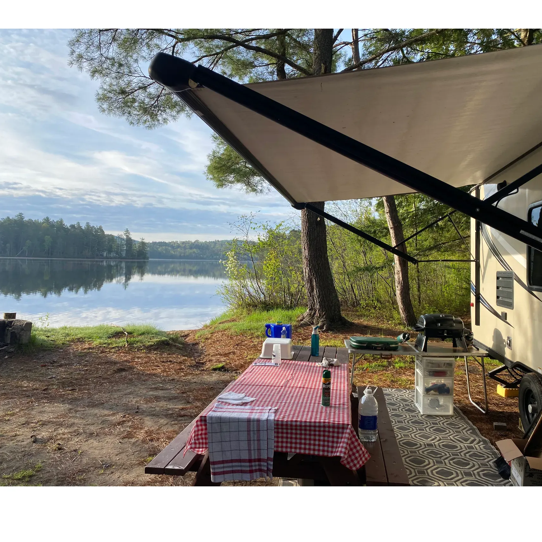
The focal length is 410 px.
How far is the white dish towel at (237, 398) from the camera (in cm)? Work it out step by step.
Edges: (219, 395), (253, 400)
Real span: about 16.5 cm
Apparent span = sqrt((253 - 219)^2 + (400 - 395)^2) = 34 px
Depth = focal length * real span / apparent span = 410 * 16.5 / 34 = 199.0 cm
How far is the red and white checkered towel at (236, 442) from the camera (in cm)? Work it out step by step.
Edges: (240, 405), (240, 480)
Real span: about 30.9 cm
Apparent span = 480 - 405 = 75 px
Depth = focal length * real span / apparent span = 410 * 30.9 / 75 = 168.9 cm
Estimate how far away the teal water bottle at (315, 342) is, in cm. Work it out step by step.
Edges: (315, 325), (314, 356)
Real span: about 23.5 cm
Apparent span = sqrt((315 - 314)^2 + (356 - 325)^2) = 31 px
Depth = focal length * real span / apparent span = 410 * 23.5 / 31 = 310.8 cm
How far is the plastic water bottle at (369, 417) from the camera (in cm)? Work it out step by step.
Edges: (368, 386), (368, 442)
Real span: about 30.7 cm
Apparent span = 442 - 386 = 56 px
Depth = focal length * real span / apparent span = 410 * 30.7 / 56 = 224.8 cm
